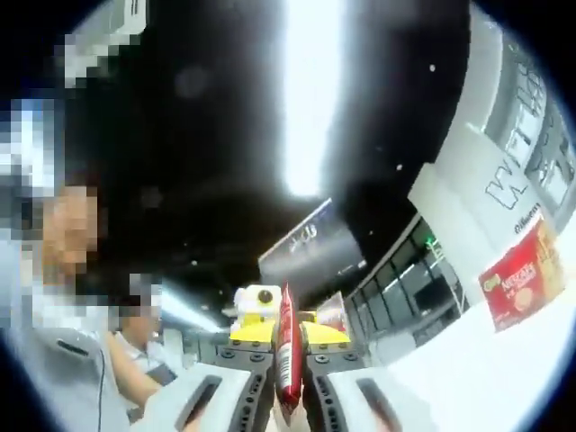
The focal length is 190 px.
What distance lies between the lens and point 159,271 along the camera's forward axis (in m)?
2.872

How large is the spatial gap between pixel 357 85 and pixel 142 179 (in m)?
2.505

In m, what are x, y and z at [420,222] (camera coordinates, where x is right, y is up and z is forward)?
(2.578, 0.211, 3.082)

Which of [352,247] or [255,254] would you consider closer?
[352,247]

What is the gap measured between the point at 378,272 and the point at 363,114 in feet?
12.945

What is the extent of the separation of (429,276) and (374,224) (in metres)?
1.602

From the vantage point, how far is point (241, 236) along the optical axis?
2716 millimetres

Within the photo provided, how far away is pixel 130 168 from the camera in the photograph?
147.3 centimetres

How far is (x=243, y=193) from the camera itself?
7.166 ft

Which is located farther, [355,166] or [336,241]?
[355,166]

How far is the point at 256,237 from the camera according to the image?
2.786 metres

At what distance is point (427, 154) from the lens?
2.027 metres

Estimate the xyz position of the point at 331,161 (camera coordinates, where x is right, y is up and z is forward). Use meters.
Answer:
(0.490, 0.828, 2.043)

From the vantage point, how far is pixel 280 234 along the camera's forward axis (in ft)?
9.325

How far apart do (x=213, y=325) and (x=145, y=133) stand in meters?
5.063

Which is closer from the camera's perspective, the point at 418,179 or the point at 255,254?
the point at 418,179

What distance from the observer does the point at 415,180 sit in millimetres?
2389

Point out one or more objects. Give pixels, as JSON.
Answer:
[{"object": "pouch", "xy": [288, 353]}, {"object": "Nescafe box", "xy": [524, 274]}]
